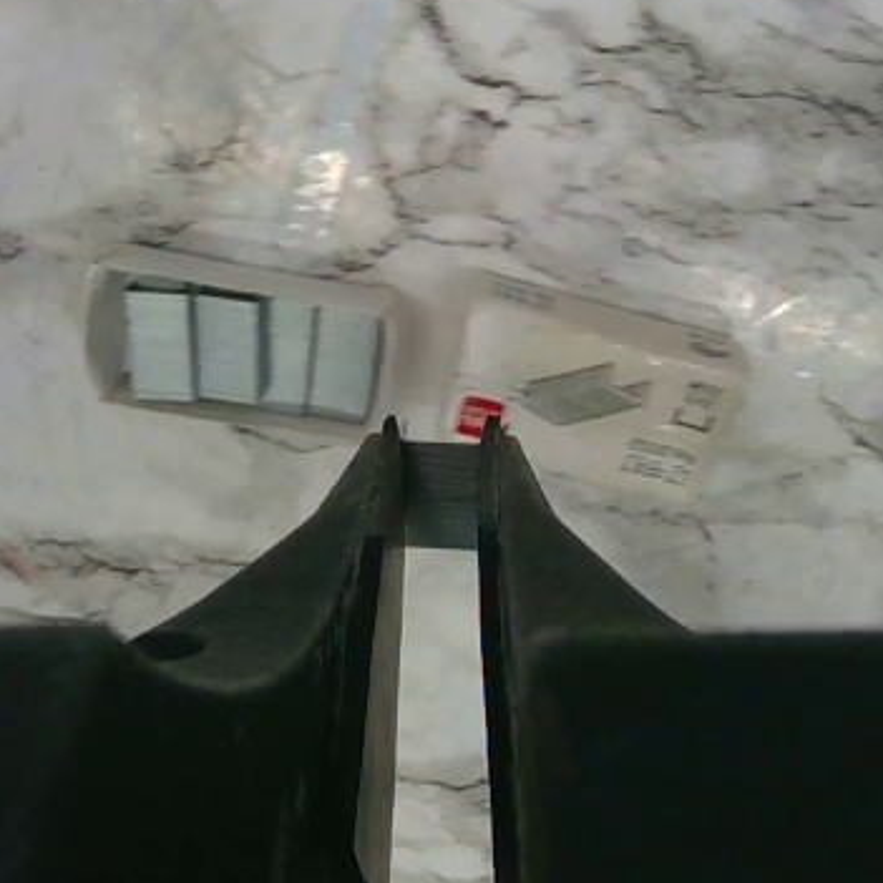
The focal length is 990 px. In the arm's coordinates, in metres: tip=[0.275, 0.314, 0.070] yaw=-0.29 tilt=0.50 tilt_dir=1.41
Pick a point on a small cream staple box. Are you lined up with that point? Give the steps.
Small cream staple box: at (617, 398)
Spot straight below the gripper: (469, 358)
Gap right in the image ≈ 0.028 m
Gap up in the image ≈ -0.007 m
Image right, in the arm's axes = (cos(yaw), sin(yaw)) = (cos(-0.29), sin(-0.29)) = (0.958, -0.286)
Image up, in the arm's axes = (-sin(yaw), cos(yaw)) = (0.286, 0.958)
Move = gap right * image right + gap up * image up = 0.028 * (0.958, -0.286) + (-0.007) * (0.286, 0.958) = (0.025, -0.015) m
Goal = tip + move = (0.275, 0.314) + (0.025, -0.015) = (0.300, 0.299) m
Distance to move = sqrt(0.025^2 + (-0.015)^2) = 0.029 m
Lined up (within 0.02 m)? 0.029 >= 0.02, so no
